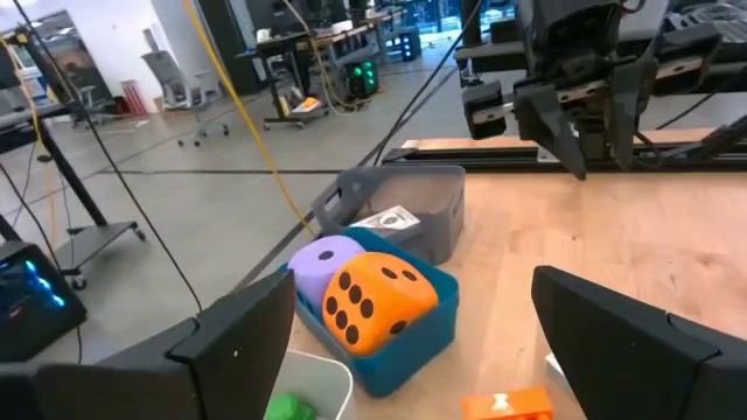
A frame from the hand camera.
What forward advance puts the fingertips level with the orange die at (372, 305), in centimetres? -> 17.6
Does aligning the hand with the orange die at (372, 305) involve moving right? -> no
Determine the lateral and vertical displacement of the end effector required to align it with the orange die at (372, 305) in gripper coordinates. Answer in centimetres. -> left 1.4, down 12.5
